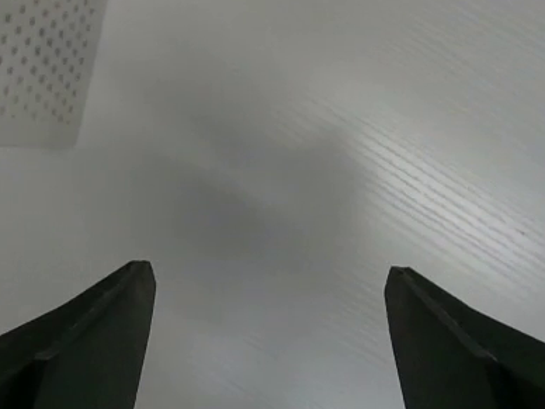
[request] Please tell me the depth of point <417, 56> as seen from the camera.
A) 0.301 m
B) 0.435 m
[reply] A) 0.301 m
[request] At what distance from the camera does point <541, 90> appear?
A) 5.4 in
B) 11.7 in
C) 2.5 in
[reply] B) 11.7 in
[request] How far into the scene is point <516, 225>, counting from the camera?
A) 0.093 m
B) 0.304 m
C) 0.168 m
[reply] B) 0.304 m
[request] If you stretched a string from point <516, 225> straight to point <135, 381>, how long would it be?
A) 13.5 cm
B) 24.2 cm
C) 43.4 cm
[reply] B) 24.2 cm
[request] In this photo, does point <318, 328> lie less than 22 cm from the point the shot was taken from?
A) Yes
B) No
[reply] B) No
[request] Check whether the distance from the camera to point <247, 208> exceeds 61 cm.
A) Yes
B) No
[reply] B) No
